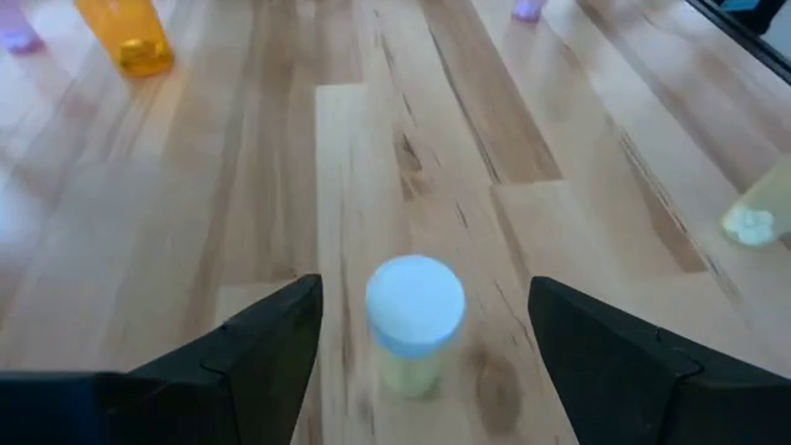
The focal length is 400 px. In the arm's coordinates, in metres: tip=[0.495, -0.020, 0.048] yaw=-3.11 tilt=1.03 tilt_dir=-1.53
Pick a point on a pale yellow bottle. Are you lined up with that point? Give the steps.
Pale yellow bottle: pixel (414, 324)
Where the gripper would land if lowered vertically: (435, 296)
Gap right in the picture ≈ -0.006 m
Gap up in the picture ≈ -0.010 m
Picture right, in the arm's axes = (cos(yaw), sin(yaw)) = (cos(-3.11), sin(-3.11)) = (-1.000, -0.032)
Picture up, in the arm's axes = (-sin(yaw), cos(yaw)) = (0.032, -1.000)
Move = gap right × picture right + gap up × picture up = -0.006 × (-1.000, -0.032) + (-0.010) × (0.032, -1.000) = (0.006, 0.010) m
New position = tip + move = (0.495, -0.020) + (0.006, 0.010) = (0.501, -0.010) m
Length of the move = √(0.006² + 0.010²) = 0.012 m
Lined up (within 0.02 m)? 0.012 < 0.02, so yes
